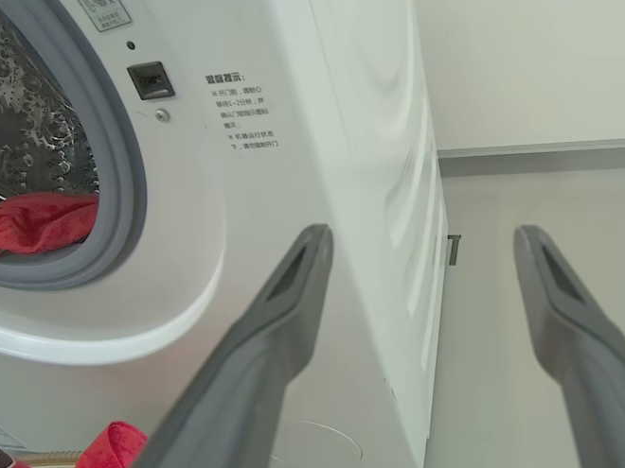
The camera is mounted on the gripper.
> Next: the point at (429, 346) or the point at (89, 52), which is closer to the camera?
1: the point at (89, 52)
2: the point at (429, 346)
1: the point at (89, 52)
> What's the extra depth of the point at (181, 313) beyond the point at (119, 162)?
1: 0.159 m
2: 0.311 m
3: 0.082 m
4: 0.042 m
3: 0.082 m
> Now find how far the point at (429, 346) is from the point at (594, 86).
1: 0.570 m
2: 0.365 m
1: 0.570 m
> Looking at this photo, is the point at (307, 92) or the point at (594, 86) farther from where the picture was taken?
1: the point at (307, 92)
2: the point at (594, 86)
2: the point at (594, 86)
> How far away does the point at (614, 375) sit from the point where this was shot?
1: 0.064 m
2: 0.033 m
1: 0.064 m
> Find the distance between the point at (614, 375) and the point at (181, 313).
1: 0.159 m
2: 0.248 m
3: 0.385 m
3: 0.385 m
